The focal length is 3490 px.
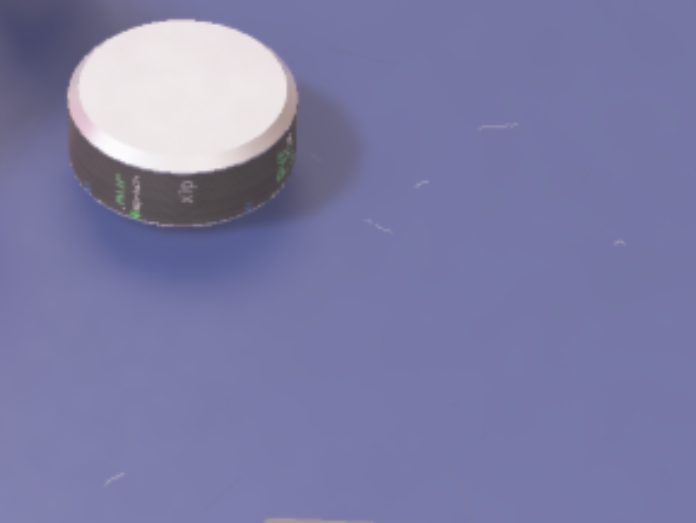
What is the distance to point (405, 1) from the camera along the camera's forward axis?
54.39 inches

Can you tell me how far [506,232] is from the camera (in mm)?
1287

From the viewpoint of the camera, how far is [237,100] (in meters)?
1.281

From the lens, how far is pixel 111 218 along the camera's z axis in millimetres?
1284
